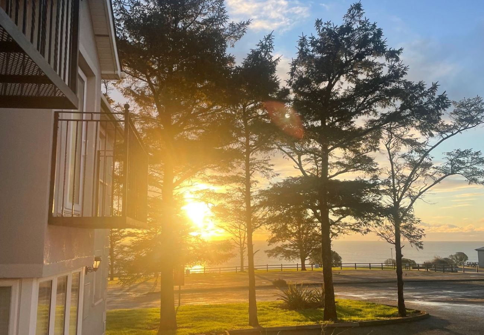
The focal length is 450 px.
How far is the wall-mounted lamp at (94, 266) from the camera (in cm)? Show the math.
Edge pixels: (100, 256), (85, 273)
Real size: about 44.7 cm
Apparent size = sqrt((100 - 85)^2 + (273 - 256)^2) = 23 px
Depth = focal length * real size / apparent size = 450 * 44.7 / 23 = 874.6 cm
